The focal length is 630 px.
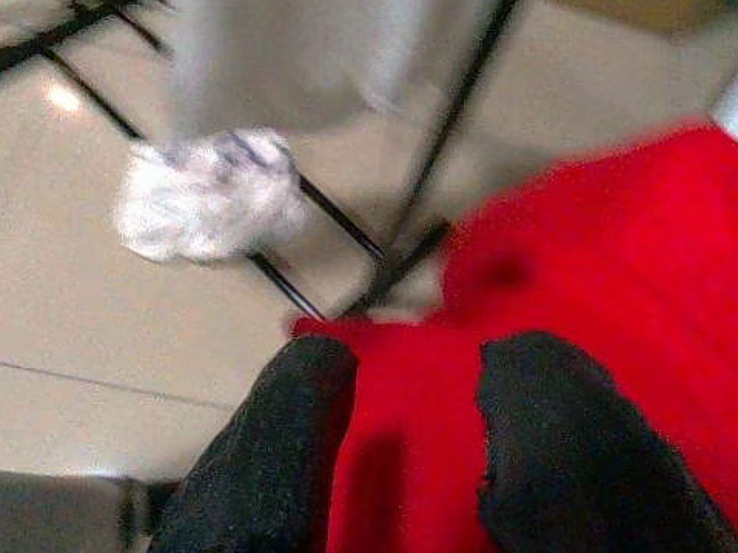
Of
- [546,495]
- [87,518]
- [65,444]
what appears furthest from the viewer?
[65,444]

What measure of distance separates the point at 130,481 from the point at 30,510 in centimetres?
15.9

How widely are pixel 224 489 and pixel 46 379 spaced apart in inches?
32.82

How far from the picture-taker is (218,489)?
0.063 meters

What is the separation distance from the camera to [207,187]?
0.855 meters

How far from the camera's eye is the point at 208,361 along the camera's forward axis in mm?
816

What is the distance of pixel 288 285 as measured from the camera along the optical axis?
2.779ft

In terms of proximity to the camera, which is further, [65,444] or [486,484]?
[65,444]

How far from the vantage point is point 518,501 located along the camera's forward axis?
7.2 centimetres

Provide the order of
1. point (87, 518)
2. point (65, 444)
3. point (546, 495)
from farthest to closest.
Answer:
point (65, 444), point (87, 518), point (546, 495)

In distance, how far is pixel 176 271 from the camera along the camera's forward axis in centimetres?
86.5

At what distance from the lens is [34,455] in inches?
29.35

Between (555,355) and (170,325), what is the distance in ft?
2.634

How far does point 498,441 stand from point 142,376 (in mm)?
788

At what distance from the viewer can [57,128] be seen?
946mm

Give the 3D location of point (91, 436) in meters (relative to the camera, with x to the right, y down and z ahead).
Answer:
(-0.347, 0.201, 0.761)

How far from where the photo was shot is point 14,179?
2.956 feet

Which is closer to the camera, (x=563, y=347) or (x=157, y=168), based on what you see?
(x=563, y=347)

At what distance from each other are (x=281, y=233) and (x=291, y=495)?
0.865 m

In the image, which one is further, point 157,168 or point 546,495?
point 157,168

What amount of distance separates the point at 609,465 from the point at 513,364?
0.076 feet

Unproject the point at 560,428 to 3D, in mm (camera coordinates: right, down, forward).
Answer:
(23, 18, 72)

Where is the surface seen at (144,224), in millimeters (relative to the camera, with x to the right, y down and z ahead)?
(-317, -72, 871)
